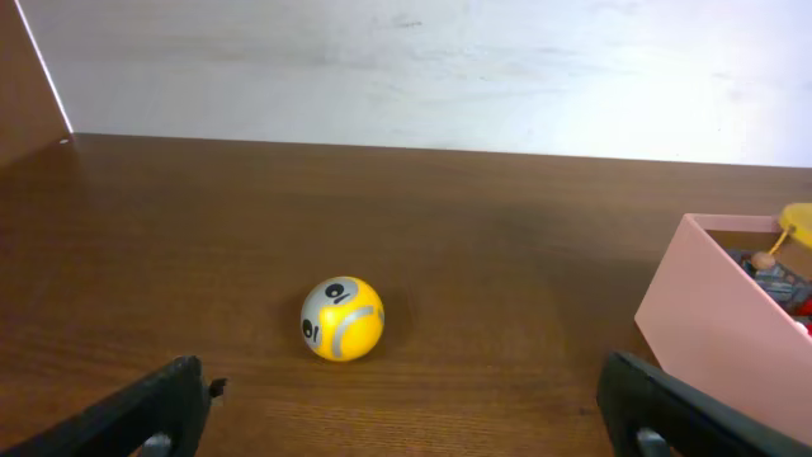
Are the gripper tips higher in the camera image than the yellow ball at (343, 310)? Nope.
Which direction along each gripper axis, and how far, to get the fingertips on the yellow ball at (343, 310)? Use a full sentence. The gripper should go 4 cm to the left, 9 cm down and 15 cm forward.
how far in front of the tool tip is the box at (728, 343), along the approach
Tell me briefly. Approximately 11 cm.
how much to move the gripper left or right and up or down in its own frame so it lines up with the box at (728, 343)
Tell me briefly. Shift 19 cm to the right and 9 cm down.
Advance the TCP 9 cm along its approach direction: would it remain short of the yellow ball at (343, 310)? yep
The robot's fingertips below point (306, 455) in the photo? Nope.
